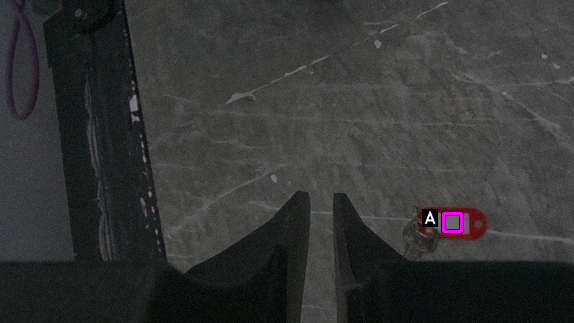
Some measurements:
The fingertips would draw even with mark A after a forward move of 2.1 inches.
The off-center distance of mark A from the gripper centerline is 3.6 inches to the right.
